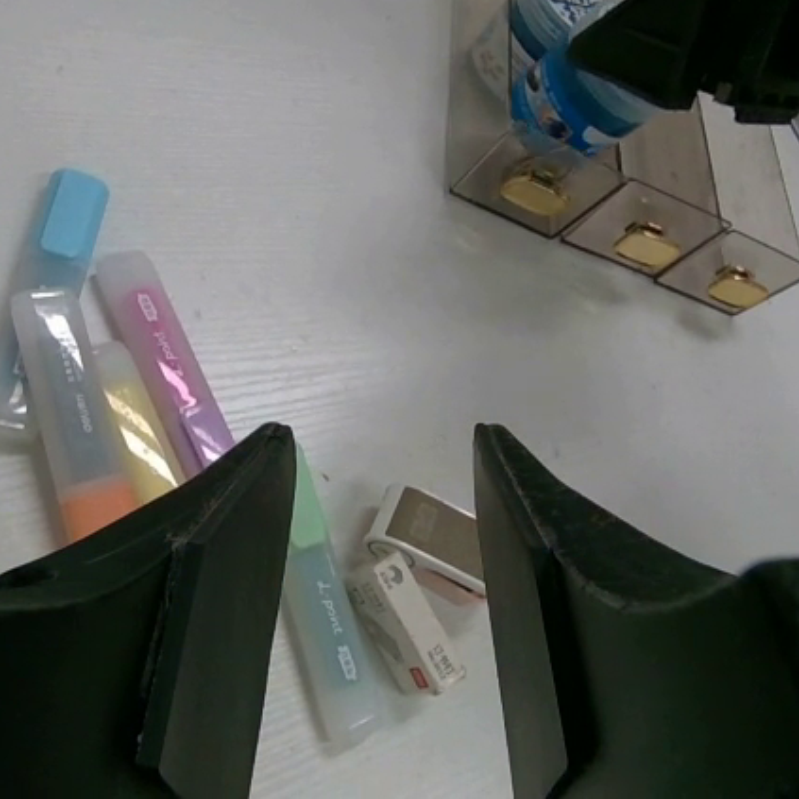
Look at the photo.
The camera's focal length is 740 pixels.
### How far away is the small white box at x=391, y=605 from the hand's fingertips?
15.3 cm.

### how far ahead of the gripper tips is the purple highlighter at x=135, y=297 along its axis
12.5 cm.

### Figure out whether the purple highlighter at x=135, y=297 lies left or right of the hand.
Left.

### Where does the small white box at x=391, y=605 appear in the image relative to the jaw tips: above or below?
Below.

